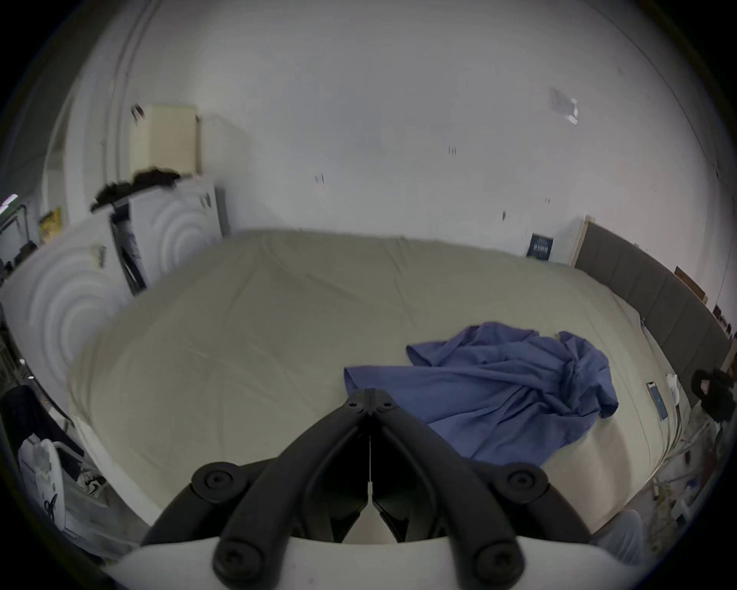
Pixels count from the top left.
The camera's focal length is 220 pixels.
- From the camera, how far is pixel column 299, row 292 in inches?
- The distance between the lens and pixel column 299, row 292 is 20.8 in.
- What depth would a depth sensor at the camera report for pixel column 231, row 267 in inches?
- In this image, the depth of pixel column 231, row 267 is roughly 24.9 in.
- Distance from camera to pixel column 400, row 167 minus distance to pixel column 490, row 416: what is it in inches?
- Relative to pixel column 490, row 416, pixel column 400, row 167 is further back by 25.9 in.
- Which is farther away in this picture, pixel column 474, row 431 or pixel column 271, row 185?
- Of pixel column 474, row 431 and pixel column 271, row 185, the more distant from the viewpoint is pixel column 271, row 185.
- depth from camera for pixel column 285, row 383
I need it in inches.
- The distance from the camera to pixel column 285, row 383 is 12.4 in.
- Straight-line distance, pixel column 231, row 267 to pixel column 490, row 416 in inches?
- The distance separating pixel column 231, row 267 and pixel column 490, row 416 is roughly 31.0 in.
